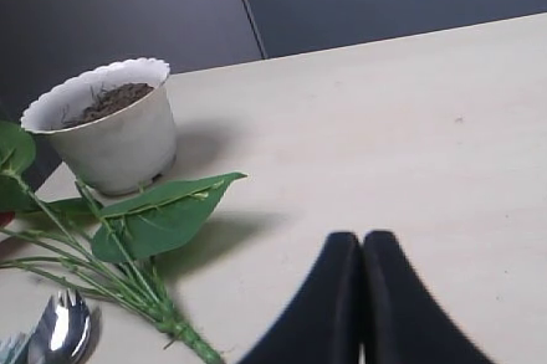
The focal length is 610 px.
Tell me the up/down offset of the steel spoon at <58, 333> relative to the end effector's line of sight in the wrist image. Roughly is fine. 0.20 m down
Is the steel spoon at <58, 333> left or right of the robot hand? left
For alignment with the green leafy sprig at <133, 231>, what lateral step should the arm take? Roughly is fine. 0.16 m to the left
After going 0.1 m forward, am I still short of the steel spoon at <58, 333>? yes
